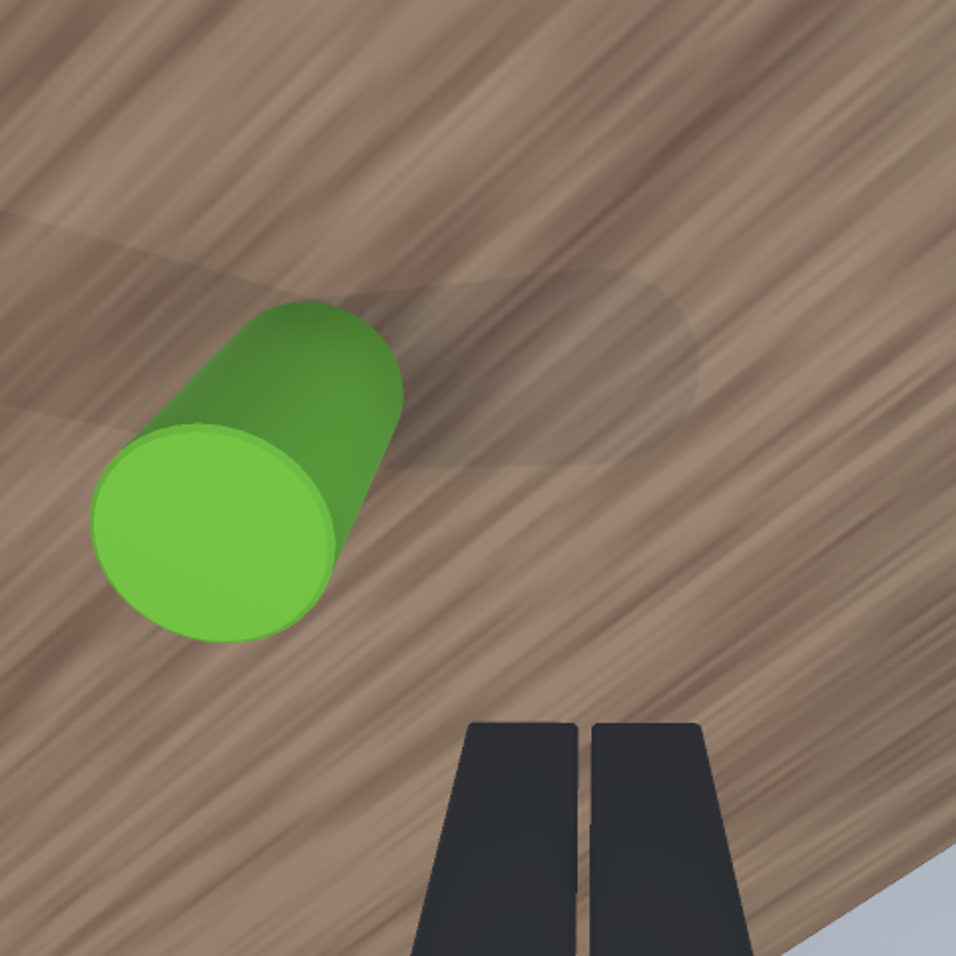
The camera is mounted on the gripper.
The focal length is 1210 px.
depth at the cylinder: 19.3 cm.
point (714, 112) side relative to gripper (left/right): Right.
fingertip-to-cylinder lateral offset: 5.4 cm to the left.
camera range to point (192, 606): 20.2 cm.
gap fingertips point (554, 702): 21.6 cm.
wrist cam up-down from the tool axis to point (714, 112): 2.8 cm up.
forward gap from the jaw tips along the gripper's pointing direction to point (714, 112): 18.5 cm.
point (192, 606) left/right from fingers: 6.6 cm to the left.
